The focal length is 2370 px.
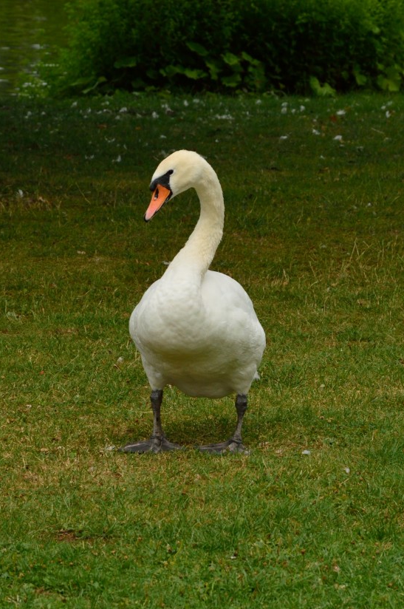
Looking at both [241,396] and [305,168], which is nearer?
[241,396]

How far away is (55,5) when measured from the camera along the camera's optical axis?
63163mm

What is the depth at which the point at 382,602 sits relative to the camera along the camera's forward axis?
9563 millimetres

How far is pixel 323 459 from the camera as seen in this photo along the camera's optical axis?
12625mm

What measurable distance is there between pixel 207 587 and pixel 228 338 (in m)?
2.50

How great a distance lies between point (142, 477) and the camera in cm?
1205

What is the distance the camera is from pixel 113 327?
17.9 metres

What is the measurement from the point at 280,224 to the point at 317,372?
789 cm

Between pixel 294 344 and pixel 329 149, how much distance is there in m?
13.5

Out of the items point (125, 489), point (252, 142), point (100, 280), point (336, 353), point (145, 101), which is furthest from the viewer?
point (145, 101)

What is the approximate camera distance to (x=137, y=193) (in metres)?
25.7

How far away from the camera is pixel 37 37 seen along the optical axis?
54535 mm

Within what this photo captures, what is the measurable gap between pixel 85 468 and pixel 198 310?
118 centimetres

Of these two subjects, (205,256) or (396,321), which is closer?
(205,256)

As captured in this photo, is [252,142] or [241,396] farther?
[252,142]

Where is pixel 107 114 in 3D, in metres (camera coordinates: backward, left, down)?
(-35.27, 1.40, -2.81)

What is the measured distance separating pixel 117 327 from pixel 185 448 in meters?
4.88

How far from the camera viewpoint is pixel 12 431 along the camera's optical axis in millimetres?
13583

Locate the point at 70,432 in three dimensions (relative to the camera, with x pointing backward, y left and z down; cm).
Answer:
(-1357, 75, 73)

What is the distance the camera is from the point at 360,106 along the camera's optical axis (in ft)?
123

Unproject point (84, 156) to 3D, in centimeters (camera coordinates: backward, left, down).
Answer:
(-2936, 145, -183)

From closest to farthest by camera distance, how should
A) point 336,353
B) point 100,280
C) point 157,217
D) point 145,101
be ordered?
point 336,353, point 100,280, point 157,217, point 145,101

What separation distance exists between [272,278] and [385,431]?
706 cm
